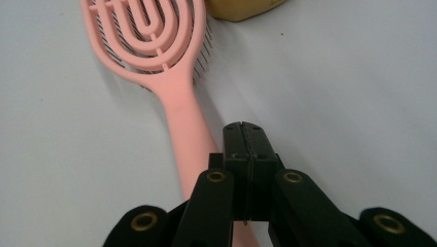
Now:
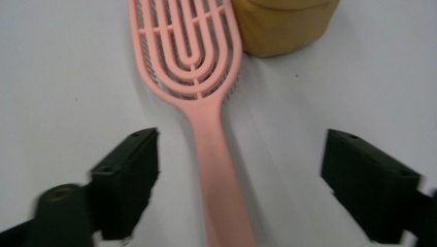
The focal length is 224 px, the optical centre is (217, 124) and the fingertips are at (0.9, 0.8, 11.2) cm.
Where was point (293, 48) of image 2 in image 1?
[270, 5]
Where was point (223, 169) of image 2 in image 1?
[200, 146]
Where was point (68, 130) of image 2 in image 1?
[36, 134]
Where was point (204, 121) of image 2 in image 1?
[174, 94]
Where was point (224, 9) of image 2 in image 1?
out of view
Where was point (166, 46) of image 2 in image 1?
[121, 19]
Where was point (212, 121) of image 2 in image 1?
[183, 92]
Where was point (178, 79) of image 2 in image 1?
[140, 53]
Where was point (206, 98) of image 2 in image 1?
[173, 67]
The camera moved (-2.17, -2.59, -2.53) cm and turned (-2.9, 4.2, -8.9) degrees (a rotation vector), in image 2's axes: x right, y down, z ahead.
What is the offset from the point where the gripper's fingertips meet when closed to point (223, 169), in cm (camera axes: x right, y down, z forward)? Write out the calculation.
Match in image 1: (200, 146)
Lens distortion: small
Corrected for the turn = (200, 146) rotated by (2.9, -4.2, 8.9) degrees = (181, 131)
Shift in x = 181 - 223 = -42 px
Pixels from centre = 181 - 217 = -36 px
Depth = (focal length * move right - pixels from centre * move ahead) / shift = (224 * (-2.17) - (-36) * (-2.53)) / (-42) = (-486.08 - 91.08) / (-42) = -577.16 / (-42) = 13.7 cm
Right of the camera = (x - centre x) * depth / focal length = (223 - 217) * 13.7 / 224 = 0.4 cm
Down from the camera = (y - centre y) * depth / focal length = (169 - 124) * 13.7 / 224 = 2.8 cm
Offset = (right, down, depth) - fingertips = (0.4, 2.8, 13.7) - (0.9, 0.8, 11.2) = (-0.5, 2.0, 2.5) cm
Would the fingertips close on that exact spot? no
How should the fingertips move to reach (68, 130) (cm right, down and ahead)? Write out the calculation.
Match in image 1: (36, 134)
Lens distortion: small
Corrected for the turn = (36, 134) rotated by (2.9, -4.2, 8.9) degrees = (8, 92)
Shift in x = 8 - 68 = -60 px
Pixels from centre = 8 - 217 = -209 px
Depth = (focal length * move right - pixels from centre * move ahead) / shift = (224 * (-2.17) - (-209) * (-2.53)) / (-60) = (-486.08 - 528.77) / (-60) = -1014.85 / (-60) = 16.9 cm
Right of the camera = (x - centre x) * depth / focal length = (68 - 217) * 16.9 / 224 = -11.2 cm
Down from the camera = (y - centre y) * depth / focal length = (130 - 124) * 16.9 / 224 = 0.5 cm
Offset = (right, down, depth) - fingertips = (-11.2, 0.5, 16.9) - (0.9, 0.8, 11.2) = (-12.1, -0.3, 5.7) cm
Would the fingertips close on that exact spot? no
